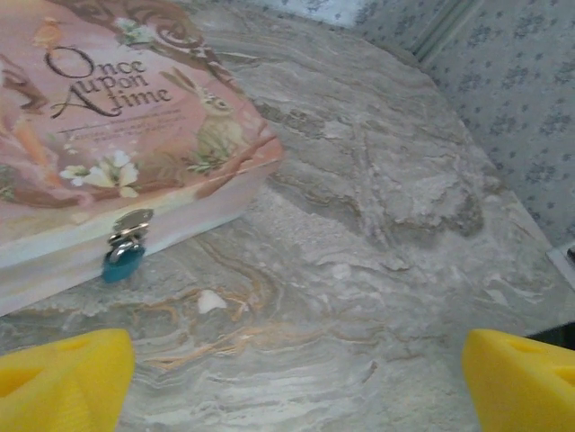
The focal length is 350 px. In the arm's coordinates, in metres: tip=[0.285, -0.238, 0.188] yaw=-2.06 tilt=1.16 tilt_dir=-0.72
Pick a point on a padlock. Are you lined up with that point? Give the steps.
Padlock: pixel (123, 263)
Spot straight below the gripper: (169, 425)
Offset right in the picture ≈ -0.053 m
Offset up in the picture ≈ 0.081 m
Picture right, in the arm's axes = (cos(yaw), sin(yaw)) = (cos(-2.06), sin(-2.06)) = (-0.470, -0.883)
Picture up, in the arm's axes = (-sin(yaw), cos(yaw)) = (0.883, -0.470)
Move = offset right · picture right + offset up · picture up = -0.053 · (-0.470, -0.883) + 0.081 · (0.883, -0.470) = (0.096, 0.009) m
Goal = tip + move = (0.285, -0.238) + (0.096, 0.009) = (0.381, -0.229) m
Distance to move = √(0.096² + 0.009²) = 0.096 m
Lined up (within 0.02 m)? 0.096 ≥ 0.02, so no
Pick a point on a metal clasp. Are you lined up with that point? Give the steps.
Metal clasp: pixel (130, 225)
Spot straight below the gripper: (169, 425)
Offset right in the picture ≈ -0.054 m
Offset up in the picture ≈ 0.086 m
Picture right, in the arm's axes = (cos(yaw), sin(yaw)) = (cos(-2.06), sin(-2.06)) = (-0.470, -0.883)
Picture up, in the arm's axes = (-sin(yaw), cos(yaw)) = (0.883, -0.470)
Move = offset right · picture right + offset up · picture up = -0.054 · (-0.470, -0.883) + 0.086 · (0.883, -0.470) = (0.101, 0.007) m
Goal = tip + move = (0.285, -0.238) + (0.101, 0.007) = (0.386, -0.231) m
Distance to move = √(0.101² + 0.007²) = 0.101 m
Lined up (within 0.02 m)? 0.101 ≥ 0.02, so no
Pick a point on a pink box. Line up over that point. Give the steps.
Pink box: pixel (135, 117)
Spot straight below the gripper: (169, 425)
Offset right in the picture ≈ -0.072 m
Offset up in the picture ≈ 0.152 m
Picture right, in the arm's axes = (cos(yaw), sin(yaw)) = (cos(-2.06), sin(-2.06)) = (-0.470, -0.883)
Picture up, in the arm's axes = (-sin(yaw), cos(yaw)) = (0.883, -0.470)
Move = offset right · picture right + offset up · picture up = -0.072 · (-0.470, -0.883) + 0.152 · (0.883, -0.470) = (0.168, -0.008) m
Goal = tip + move = (0.285, -0.238) + (0.168, -0.008) = (0.453, -0.246) m
Distance to move = √(0.168² + (-0.008)²) = 0.168 m
Lined up already (within 0.02 m)? 0.168 ≥ 0.02, so no
